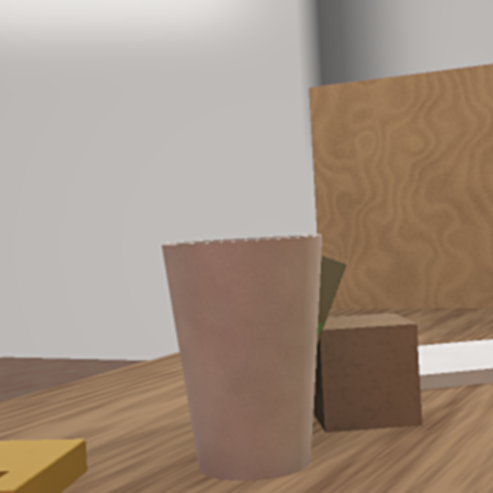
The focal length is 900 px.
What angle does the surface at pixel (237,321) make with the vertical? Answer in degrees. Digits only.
6
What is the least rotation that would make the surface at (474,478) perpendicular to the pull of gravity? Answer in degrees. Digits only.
0
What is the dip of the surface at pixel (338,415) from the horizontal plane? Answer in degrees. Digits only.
90
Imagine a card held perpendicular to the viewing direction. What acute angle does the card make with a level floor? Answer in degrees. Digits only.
89
